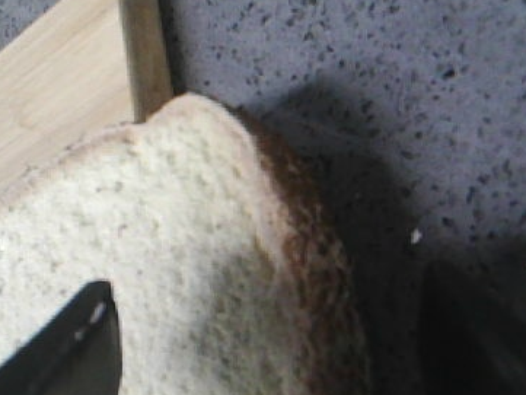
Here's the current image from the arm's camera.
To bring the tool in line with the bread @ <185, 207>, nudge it left.
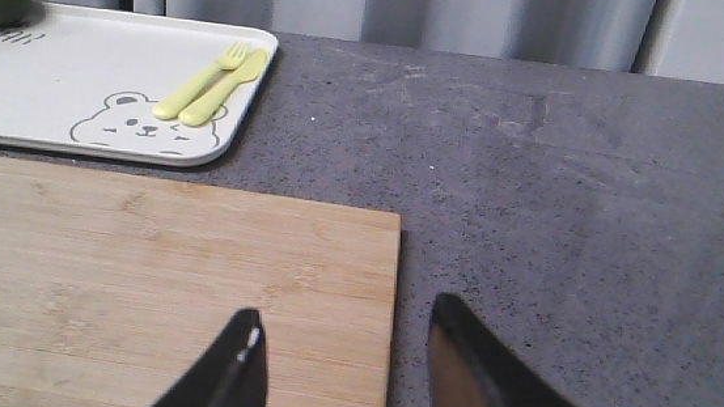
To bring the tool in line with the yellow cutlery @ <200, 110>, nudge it left.
